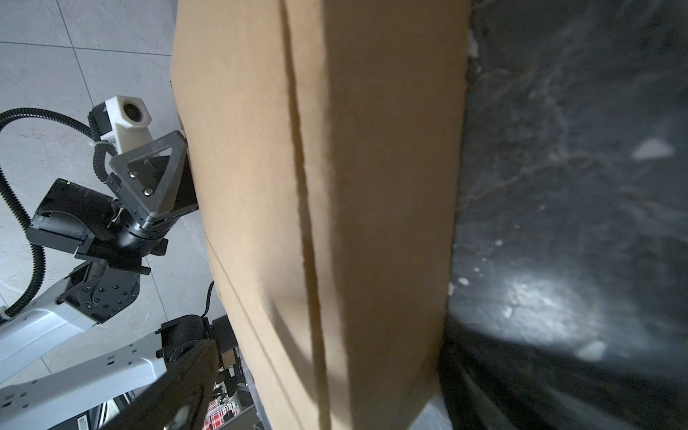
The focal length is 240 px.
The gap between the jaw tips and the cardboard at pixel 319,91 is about nine centimetres.
